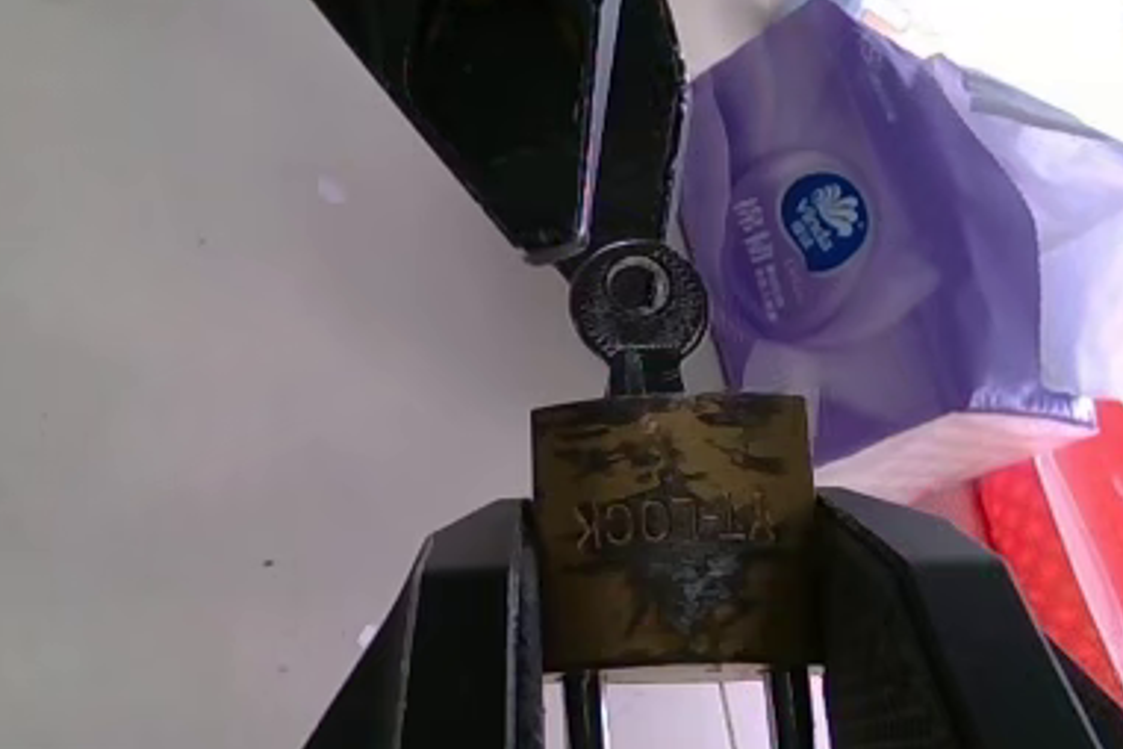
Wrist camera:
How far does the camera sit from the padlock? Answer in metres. Maybe 0.095m.
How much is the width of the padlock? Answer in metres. Looks like 0.022m.
